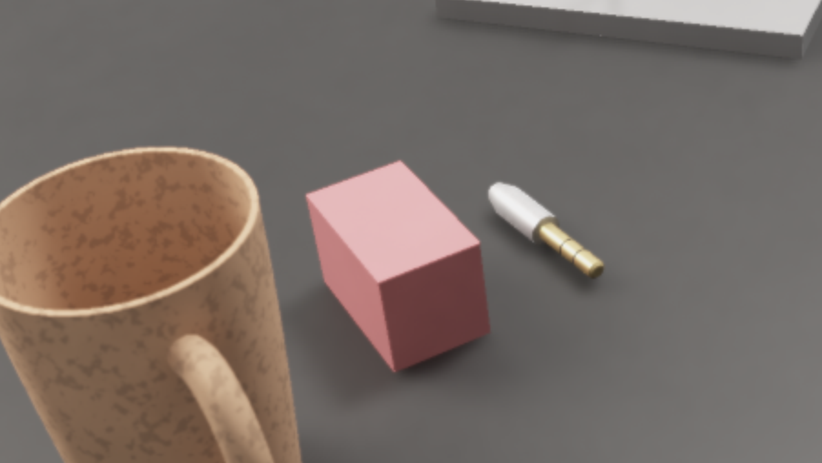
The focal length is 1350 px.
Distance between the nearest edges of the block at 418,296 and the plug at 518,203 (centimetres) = 3.1
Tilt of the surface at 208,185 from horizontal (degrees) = 89
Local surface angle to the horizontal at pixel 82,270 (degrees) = 87
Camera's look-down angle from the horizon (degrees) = 35
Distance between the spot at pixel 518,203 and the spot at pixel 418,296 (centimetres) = 7.4
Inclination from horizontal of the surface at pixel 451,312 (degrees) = 90
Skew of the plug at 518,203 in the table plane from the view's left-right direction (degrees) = 60
